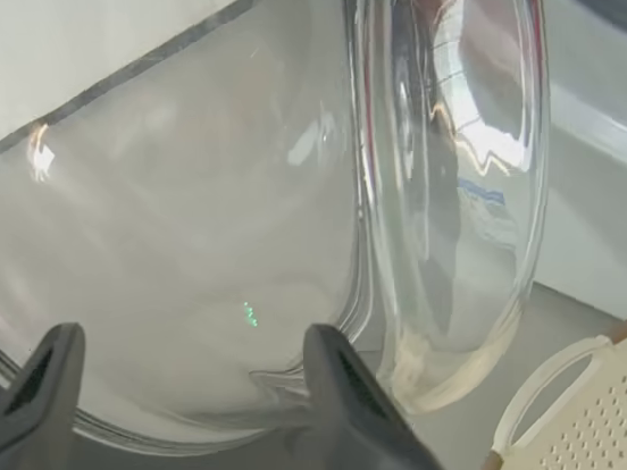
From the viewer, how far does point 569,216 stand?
1.803ft

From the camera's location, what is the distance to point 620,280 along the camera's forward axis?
1.873 feet

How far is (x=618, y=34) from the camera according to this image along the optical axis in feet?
1.327

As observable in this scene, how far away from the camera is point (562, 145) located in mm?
489

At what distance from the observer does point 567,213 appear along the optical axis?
549 millimetres

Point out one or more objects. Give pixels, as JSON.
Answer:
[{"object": "glass bowl", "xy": [176, 184]}]

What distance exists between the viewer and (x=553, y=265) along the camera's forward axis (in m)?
0.634

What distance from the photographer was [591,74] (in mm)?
436

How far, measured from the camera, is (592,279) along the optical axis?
607 mm
